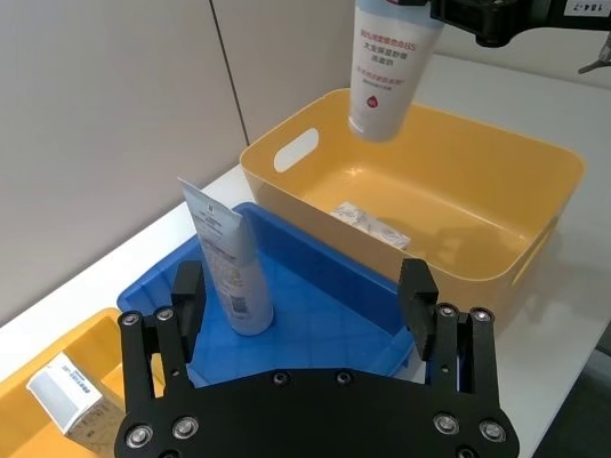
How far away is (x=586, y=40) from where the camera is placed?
2.380 feet

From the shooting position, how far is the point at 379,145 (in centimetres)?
58.8

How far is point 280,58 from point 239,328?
0.432 meters

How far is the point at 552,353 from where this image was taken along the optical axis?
0.435m

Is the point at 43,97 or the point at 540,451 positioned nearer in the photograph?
the point at 43,97

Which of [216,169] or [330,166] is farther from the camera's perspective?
[216,169]

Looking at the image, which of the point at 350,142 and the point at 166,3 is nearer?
the point at 166,3

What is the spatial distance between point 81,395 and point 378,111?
0.989 feet

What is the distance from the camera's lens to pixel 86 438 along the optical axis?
1.017 ft

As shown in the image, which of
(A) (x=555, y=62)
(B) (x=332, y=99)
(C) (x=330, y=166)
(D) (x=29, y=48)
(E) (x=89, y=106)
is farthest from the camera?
(A) (x=555, y=62)

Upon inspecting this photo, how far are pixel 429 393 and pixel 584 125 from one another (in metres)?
0.717

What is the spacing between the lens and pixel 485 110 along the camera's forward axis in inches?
29.44

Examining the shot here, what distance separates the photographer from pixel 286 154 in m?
0.690

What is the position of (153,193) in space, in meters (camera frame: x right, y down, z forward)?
(-0.207, -0.048, 0.602)

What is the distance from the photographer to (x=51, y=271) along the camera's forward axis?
20.52 inches

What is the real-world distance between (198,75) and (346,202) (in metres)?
0.253

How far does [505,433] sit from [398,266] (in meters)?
0.281

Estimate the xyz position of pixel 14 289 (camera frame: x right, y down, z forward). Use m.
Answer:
(-0.330, 0.069, 0.490)

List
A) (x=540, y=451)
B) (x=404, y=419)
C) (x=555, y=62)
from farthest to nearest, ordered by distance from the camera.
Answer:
(x=540, y=451), (x=555, y=62), (x=404, y=419)

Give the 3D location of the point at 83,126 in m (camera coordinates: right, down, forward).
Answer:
(-0.240, -0.112, 0.473)

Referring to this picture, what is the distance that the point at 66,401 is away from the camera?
29.6cm

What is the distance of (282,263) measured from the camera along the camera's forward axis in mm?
527
